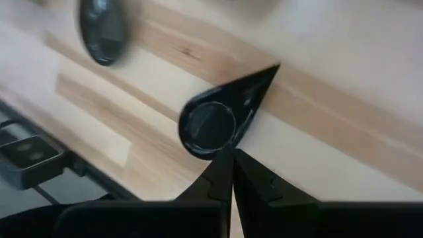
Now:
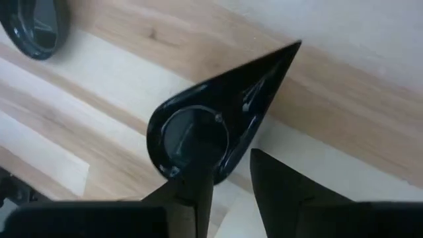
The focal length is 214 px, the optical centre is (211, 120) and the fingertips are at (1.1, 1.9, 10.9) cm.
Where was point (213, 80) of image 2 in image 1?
[226, 85]
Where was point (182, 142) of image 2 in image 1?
[204, 126]
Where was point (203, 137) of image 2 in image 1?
[219, 122]
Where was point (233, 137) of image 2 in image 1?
[238, 122]
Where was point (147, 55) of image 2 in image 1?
[181, 65]
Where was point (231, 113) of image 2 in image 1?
[237, 107]
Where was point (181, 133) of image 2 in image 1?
[203, 120]
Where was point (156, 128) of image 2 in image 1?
[186, 116]
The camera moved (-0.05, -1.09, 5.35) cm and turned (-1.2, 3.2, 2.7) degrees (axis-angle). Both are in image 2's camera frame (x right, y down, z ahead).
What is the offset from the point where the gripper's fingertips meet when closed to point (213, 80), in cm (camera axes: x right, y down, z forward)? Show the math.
Same point in image 1: (226, 85)
Lens distortion: small
Without the rotation = (226, 85) rotated by (1.2, -3.2, -2.7) degrees = (212, 80)
Shift in x = 212 - 213 = -1 px, too small to triangulate
Depth by eye ≈ 9.6 cm
Right of the camera = (x - centre x) * depth / focal length = (213 - 211) * 9.6 / 214 = 0.1 cm
Down from the camera = (y - centre y) * depth / focal length = (80 - 120) * 9.6 / 214 = -1.8 cm
From the fingertips = (right, down, depth) - fingertips = (0.1, -1.8, 9.6) - (1.1, 1.9, 10.9) = (-1.0, -3.7, -1.3) cm
Between the fingers? no
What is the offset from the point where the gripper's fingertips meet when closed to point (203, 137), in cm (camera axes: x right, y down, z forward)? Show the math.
Same point in image 1: (219, 122)
Lens distortion: small
Without the rotation = (219, 122) rotated by (1.2, -3.2, -2.7) degrees = (207, 117)
Shift in y = 117 - 137 = -20 px
Pixels from centre = 117 - 120 = -3 px
Depth = (focal length * move down - pixels from centre * move ahead) / shift = (214 * (-1.09) - (-3) * 5.35) / (-20) = (-233.26 - (-16.05)) / (-20) = -217.21 / (-20) = 10.9 cm
Right of the camera = (x - centre x) * depth / focal length = (203 - 211) * 10.9 / 214 = -0.4 cm
Down from the camera = (y - centre y) * depth / focal length = (137 - 120) * 10.9 / 214 = 0.9 cm
From the fingertips = (right, down, depth) - fingertips = (-0.4, 0.9, 10.9) - (1.1, 1.9, 10.9) = (-1.5, -1.0, 0.0) cm
Between the fingers? yes
